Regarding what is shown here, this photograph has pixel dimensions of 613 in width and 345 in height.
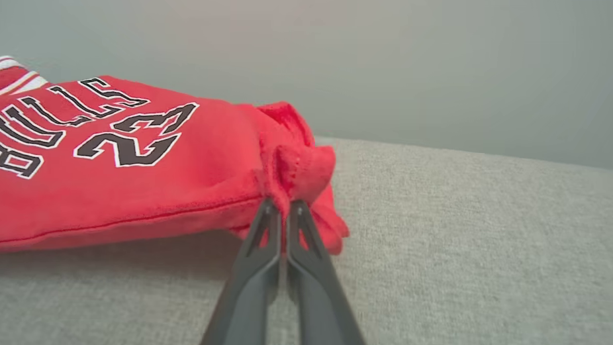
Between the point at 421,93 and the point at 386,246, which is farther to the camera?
the point at 421,93

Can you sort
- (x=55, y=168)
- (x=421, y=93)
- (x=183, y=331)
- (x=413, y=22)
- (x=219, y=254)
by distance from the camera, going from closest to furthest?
(x=183, y=331) → (x=219, y=254) → (x=55, y=168) → (x=413, y=22) → (x=421, y=93)

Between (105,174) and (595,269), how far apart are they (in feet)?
0.975

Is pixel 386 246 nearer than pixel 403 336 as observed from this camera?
No

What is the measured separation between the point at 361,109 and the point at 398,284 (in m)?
0.315

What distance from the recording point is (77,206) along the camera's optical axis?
165 millimetres

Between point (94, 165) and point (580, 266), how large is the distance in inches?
11.98

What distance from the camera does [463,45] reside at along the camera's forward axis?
0.372 meters

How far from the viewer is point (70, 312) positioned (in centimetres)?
13.9

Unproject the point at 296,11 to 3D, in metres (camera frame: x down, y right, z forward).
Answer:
(-0.187, -0.012, 0.381)

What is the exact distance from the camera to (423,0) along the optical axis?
350mm

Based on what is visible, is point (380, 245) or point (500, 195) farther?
point (500, 195)

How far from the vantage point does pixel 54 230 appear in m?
0.148

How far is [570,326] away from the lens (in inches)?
6.38

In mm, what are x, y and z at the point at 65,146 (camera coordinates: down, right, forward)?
(-20, -184, 229)

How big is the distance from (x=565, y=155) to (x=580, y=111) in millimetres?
65

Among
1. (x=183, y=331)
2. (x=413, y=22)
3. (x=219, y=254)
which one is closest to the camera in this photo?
(x=183, y=331)

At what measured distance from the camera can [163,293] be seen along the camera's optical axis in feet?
0.497

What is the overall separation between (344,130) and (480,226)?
0.947 feet

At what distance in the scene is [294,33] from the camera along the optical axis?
0.398 m

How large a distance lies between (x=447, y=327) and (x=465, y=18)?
32.0 centimetres

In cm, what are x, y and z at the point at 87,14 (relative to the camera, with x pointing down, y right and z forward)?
(-22.8, -31.3, 43.2)

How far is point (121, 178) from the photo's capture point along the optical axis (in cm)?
19.7
